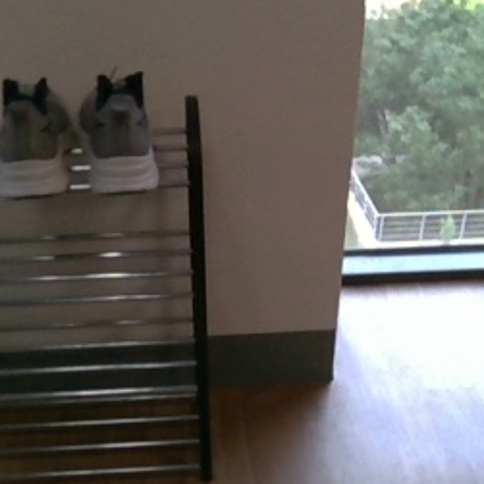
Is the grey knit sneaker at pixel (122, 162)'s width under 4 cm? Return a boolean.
false

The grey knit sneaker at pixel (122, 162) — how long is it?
about 13.8 cm

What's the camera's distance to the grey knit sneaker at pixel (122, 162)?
about 93.6 cm

